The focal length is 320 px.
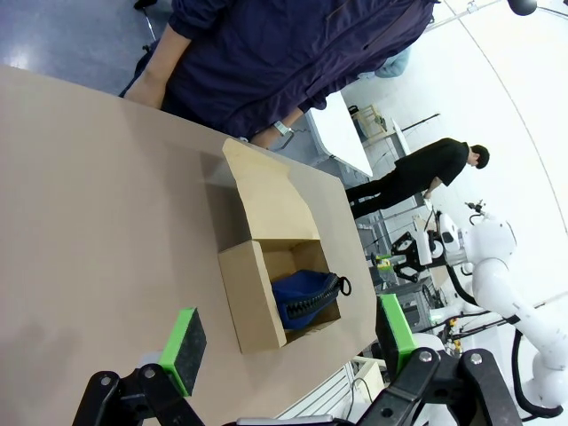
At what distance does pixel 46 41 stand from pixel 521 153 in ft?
15.026

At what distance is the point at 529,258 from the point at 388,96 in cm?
296.5

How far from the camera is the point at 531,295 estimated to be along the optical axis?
9.962 feet

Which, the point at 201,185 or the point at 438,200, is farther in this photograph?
the point at 438,200

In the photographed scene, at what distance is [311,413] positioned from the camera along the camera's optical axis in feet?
2.630

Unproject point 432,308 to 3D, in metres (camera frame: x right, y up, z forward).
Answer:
(1.258, -0.772, 2.481)

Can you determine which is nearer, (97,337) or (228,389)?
(97,337)

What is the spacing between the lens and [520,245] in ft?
10.411

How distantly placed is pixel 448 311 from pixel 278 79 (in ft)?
7.652

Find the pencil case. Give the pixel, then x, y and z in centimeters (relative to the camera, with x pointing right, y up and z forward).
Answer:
(304,297), at (3.2, -13.0, 51.3)

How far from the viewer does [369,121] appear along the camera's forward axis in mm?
4523

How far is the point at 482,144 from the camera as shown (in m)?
3.483

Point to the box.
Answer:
(254,302)

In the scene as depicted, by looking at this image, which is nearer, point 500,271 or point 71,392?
point 71,392

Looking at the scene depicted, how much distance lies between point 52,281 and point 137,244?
0.472ft

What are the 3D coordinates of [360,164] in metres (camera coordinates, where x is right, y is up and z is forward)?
(0.372, 0.263, 1.542)

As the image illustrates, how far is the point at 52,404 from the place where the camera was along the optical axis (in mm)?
247

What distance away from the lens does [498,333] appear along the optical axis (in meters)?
2.207

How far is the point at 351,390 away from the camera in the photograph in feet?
3.298
